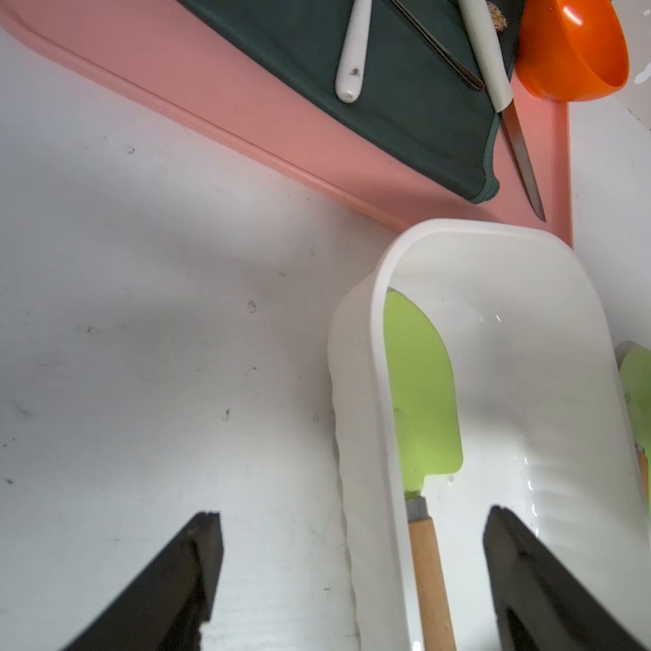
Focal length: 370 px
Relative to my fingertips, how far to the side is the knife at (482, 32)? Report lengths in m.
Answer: right by 0.100 m
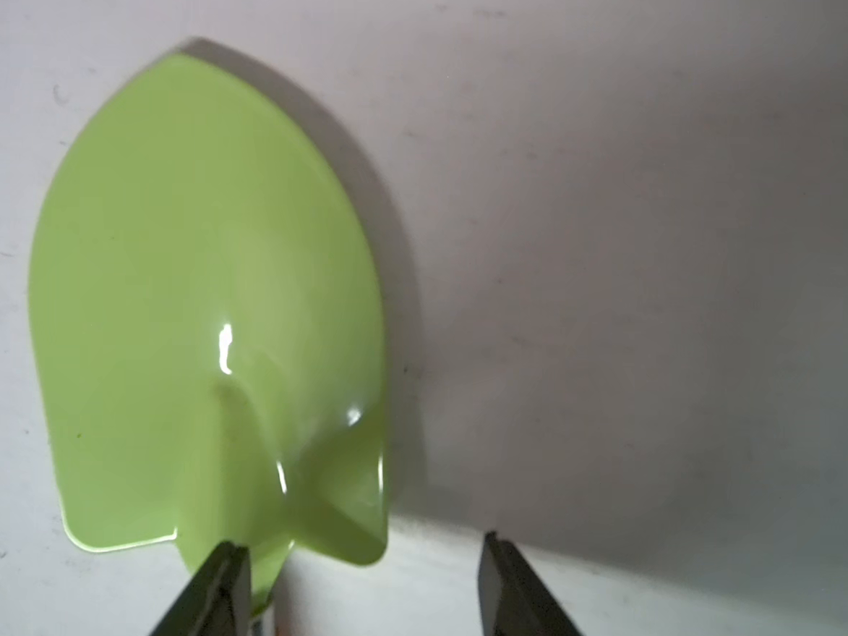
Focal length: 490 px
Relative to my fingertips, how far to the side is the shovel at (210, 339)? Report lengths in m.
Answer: left by 0.031 m
